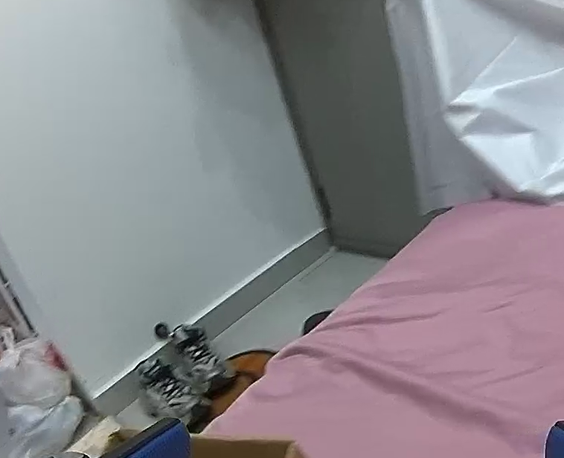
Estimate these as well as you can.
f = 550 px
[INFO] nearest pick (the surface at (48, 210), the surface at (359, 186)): surface at (48, 210)
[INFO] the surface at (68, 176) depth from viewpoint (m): 1.33
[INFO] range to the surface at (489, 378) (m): 0.42
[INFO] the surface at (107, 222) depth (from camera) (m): 1.41
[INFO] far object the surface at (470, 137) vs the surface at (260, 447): surface at (470, 137)
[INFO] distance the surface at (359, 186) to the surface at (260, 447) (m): 1.41
